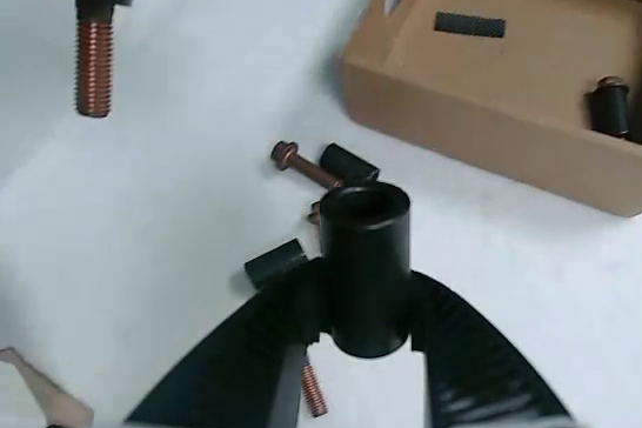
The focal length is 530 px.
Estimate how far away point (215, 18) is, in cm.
39.2
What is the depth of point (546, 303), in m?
0.299
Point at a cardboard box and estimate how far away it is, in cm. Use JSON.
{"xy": [628, 0], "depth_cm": 38.8}
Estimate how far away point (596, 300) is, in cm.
29.9
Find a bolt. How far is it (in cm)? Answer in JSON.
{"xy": [92, 14], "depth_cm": 14.1}
